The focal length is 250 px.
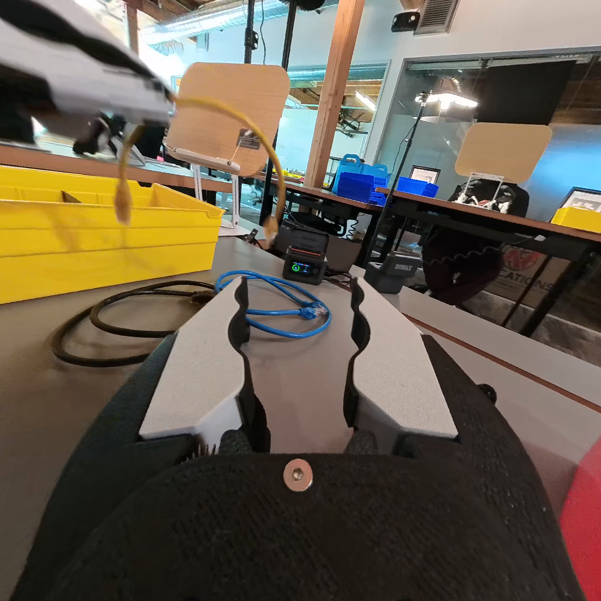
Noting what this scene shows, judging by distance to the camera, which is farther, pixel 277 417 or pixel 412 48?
pixel 412 48

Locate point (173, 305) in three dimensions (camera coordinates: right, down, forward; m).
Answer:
(-0.159, 0.006, 0.315)

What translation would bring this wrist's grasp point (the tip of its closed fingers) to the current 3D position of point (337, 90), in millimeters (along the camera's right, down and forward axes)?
(381, -2126, 2413)

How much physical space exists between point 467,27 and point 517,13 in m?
0.435

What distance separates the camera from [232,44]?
4.555 m

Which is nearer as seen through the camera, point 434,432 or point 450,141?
point 434,432

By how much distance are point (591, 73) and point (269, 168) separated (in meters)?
3.194

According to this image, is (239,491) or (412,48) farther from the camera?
(412,48)

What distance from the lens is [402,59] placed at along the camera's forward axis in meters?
3.201

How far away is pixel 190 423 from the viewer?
2.48 inches

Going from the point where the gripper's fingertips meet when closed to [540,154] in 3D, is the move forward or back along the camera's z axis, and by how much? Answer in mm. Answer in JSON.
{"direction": "forward", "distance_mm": 993}

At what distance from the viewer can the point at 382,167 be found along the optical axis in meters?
2.335

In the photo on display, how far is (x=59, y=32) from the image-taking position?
0.131 m

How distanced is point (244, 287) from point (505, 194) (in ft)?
6.820

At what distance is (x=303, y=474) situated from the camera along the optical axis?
5.2 cm

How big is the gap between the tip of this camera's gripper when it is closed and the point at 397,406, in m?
0.099

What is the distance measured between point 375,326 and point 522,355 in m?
0.451

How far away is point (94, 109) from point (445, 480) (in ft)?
0.717

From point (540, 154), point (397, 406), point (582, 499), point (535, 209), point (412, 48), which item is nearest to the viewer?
point (397, 406)

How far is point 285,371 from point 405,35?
460.8cm

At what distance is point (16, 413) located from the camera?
164mm

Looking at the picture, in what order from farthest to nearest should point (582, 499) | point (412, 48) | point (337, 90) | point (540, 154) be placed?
1. point (412, 48)
2. point (337, 90)
3. point (540, 154)
4. point (582, 499)

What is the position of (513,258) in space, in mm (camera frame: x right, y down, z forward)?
(2595, -518, 3077)

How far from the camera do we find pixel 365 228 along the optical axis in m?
4.171

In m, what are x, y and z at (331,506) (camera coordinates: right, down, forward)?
(0.006, 0.037, 0.046)

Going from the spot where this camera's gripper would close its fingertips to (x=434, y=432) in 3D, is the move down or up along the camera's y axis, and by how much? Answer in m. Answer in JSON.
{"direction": "down", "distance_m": 0.046}

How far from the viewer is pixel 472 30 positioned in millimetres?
2759
